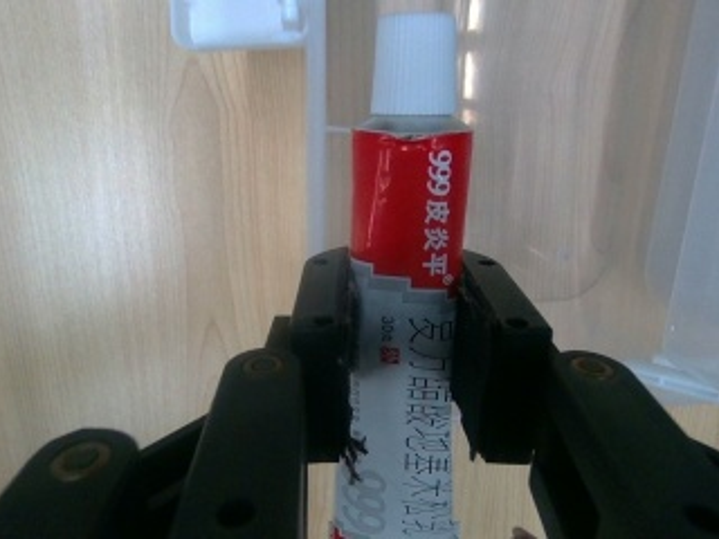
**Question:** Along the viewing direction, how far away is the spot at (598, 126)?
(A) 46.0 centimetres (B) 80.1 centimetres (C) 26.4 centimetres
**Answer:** C

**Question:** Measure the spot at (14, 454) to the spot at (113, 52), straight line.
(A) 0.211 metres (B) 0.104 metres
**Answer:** A

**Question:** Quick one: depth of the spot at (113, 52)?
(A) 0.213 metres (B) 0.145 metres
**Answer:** A

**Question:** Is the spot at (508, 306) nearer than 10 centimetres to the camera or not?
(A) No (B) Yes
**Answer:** B

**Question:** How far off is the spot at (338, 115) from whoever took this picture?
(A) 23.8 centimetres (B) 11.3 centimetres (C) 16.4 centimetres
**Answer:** A

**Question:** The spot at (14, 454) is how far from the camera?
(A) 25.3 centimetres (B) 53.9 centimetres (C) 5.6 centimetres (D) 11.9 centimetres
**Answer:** A

